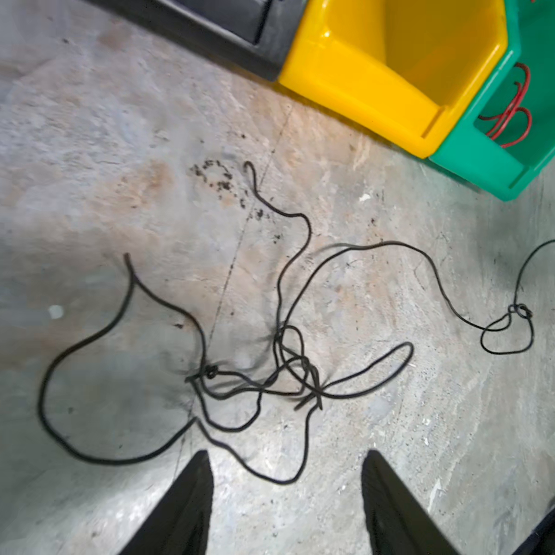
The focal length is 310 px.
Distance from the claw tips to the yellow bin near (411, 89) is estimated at 19 cm.
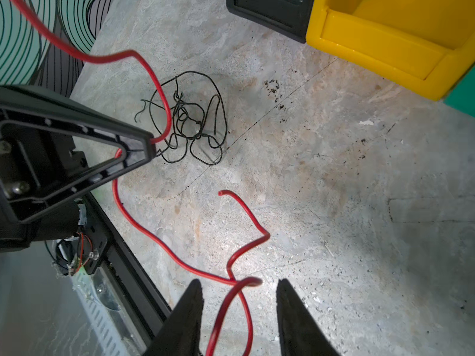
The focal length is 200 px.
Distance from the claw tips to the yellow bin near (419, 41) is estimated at 19 cm.
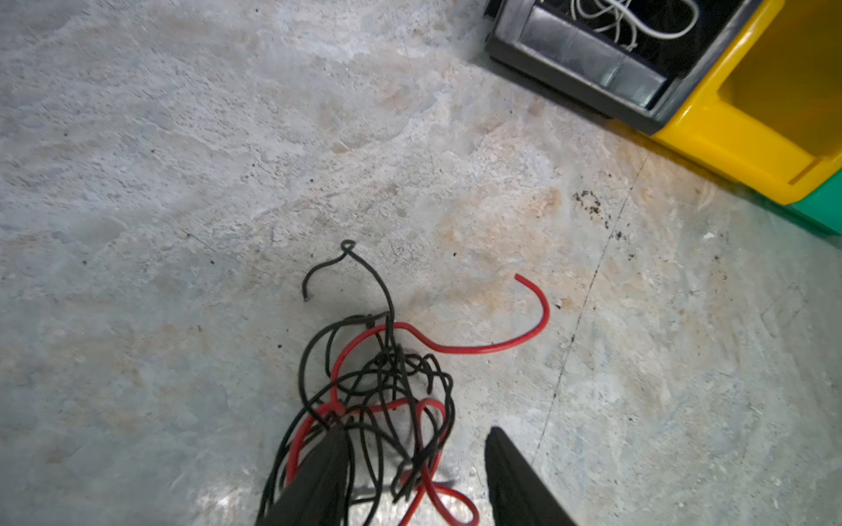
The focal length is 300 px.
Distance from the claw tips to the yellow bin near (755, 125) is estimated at 26 cm.
